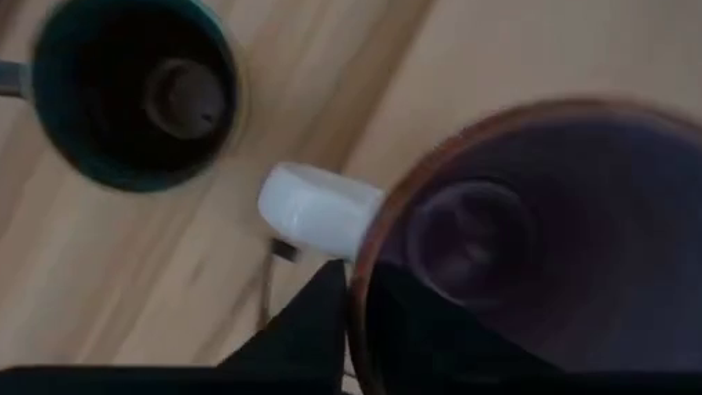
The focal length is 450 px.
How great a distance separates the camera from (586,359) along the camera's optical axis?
0.13 metres

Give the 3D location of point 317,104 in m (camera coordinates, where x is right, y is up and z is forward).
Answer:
(-0.024, 0.065, 0.316)

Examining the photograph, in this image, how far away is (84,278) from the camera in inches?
12.30

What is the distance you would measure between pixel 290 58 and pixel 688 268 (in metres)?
0.25

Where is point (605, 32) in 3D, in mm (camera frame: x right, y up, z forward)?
(102, 67, 187)

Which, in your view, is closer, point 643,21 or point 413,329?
point 413,329

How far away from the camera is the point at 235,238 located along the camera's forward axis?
32.5 cm

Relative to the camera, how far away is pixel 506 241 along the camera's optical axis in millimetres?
159

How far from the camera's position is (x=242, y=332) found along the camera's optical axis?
13.33 inches

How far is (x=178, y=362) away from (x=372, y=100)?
247 millimetres

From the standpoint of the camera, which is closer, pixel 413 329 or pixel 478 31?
pixel 413 329

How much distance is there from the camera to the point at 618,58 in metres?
0.19

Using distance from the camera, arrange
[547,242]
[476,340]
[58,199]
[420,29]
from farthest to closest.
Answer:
[58,199] > [420,29] > [547,242] > [476,340]

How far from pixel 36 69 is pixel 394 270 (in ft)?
0.61

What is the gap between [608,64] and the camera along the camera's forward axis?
190 millimetres

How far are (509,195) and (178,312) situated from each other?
0.27 meters

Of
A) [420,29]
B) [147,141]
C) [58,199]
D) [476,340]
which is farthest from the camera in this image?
[58,199]

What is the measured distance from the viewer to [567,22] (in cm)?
18.4

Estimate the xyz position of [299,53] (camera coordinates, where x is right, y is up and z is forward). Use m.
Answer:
(-0.036, 0.099, 0.308)

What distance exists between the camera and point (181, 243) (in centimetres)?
31.9

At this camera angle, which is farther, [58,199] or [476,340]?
[58,199]

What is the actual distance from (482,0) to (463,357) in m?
0.15

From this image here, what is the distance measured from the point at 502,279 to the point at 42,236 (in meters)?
0.31
